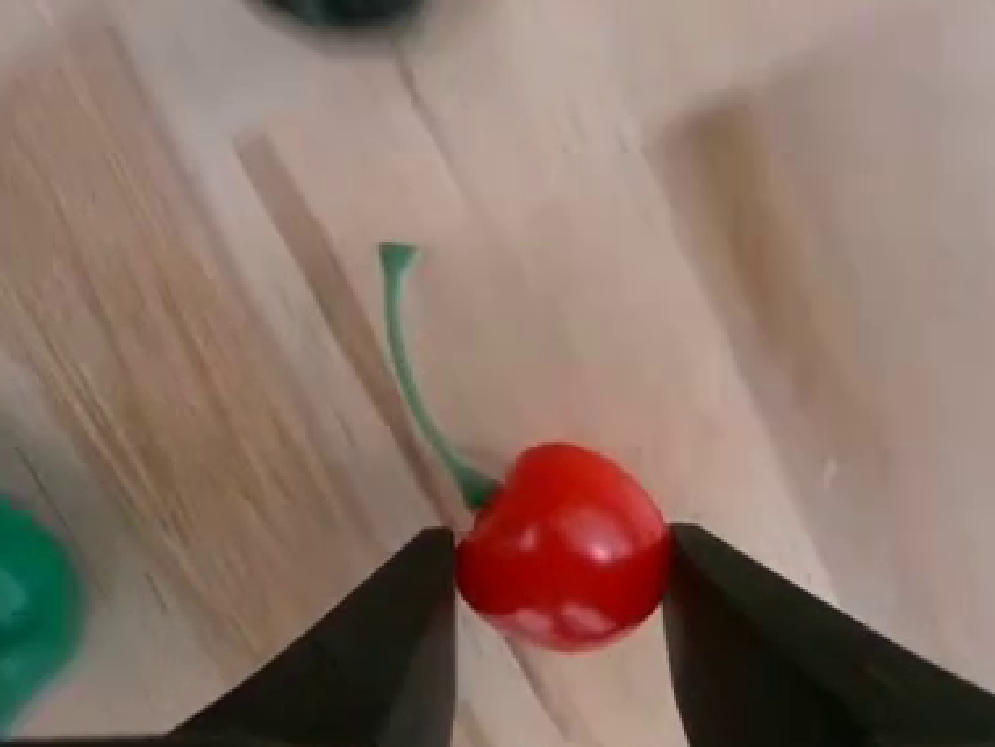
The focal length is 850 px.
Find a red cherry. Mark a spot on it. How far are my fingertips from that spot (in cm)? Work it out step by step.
Where the fingertips would meet: at (573, 561), depth: about 10.9 cm
Red cherry: at (564, 551), depth: about 10.1 cm
Forward = object depth - fingertip depth = 10.1 - 10.9 = -0.8 cm
Right of the fingertips: about -0.2 cm
Down from the fingertips: about -0.2 cm
Distance = sqrt(forward^2 + right^2 + down^2) = sqrt((-0.8)^2 + (-0.2)^2 + (-0.2)^2) = 0.8 cm
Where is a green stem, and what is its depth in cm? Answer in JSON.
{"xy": [477, 485], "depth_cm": 12.1}
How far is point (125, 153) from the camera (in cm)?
11.1
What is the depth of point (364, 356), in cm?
11.7
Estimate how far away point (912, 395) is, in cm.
11.3
